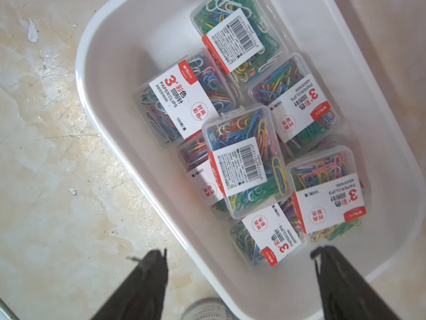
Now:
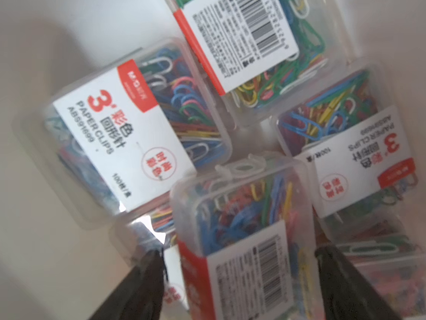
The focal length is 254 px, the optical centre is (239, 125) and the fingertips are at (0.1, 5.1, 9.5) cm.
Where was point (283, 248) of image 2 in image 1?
[255, 151]
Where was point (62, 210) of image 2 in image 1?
[152, 139]
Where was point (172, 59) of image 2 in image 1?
[202, 59]
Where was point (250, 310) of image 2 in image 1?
[239, 178]
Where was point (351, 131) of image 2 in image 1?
[290, 90]
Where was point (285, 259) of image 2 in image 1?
[258, 157]
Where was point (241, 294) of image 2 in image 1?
[232, 170]
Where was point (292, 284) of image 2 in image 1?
[264, 171]
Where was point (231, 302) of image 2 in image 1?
[227, 173]
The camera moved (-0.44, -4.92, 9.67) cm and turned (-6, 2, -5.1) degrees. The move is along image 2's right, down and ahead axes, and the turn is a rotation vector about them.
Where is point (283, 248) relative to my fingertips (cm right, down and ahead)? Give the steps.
In image 1: (255, 151)
Lens distortion: small
With the camera's turn undone = (255, 151) rotated by (6, -2, 5.1) degrees = (245, 125)
Parallax in y = 125 − 248 = -123 px
Pixels from centre = 125 − 125 = 0 px
Depth = (focal length × move down − pixels from centre × move ahead) / parallax = (254 × (-4.92) − 0 × 9.67) / (-123) = (-1249.68 − 0) / (-123) = -1249.68 / (-123) = 10.2 cm
Right of the camera ≈ 1.8 cm
Down from the camera ≈ 4.6 cm
From the fingertips = (right, down, depth) − fingertips = (1.8, 4.6, 10.2) − (0.1, 5.1, 9.5) = (1.7, -0.5, 0.7) cm
Between the fingers? maybe
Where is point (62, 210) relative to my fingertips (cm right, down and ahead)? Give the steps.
In image 1: (152, 139)
Lens distortion: small
With the camera's turn undone = (152, 139) rotated by (6, -2, 5.1) degrees = (142, 104)
Parallax in y = 104 − 210 = -106 px
Pixels from centre = 104 − 125 = -21 px
Depth = (focal length × move down − pixels from centre × move ahead) / parallax = (254 × (-4.92) − (-21) × 9.67) / (-106) = (-1249.68 − (-203.07)) / (-106) = -1046.61 / (-106) = 9.9 cm
Right of the camera ≈ -6.9 cm
Down from the camera ≈ 3.1 cm
From the fingertips = (right, down, depth) − fingertips = (-6.9, 3.1, 9.9) − (0.1, 5.1, 9.5) = (-7.0, -2.0, 0.4) cm
Between the fingers? no
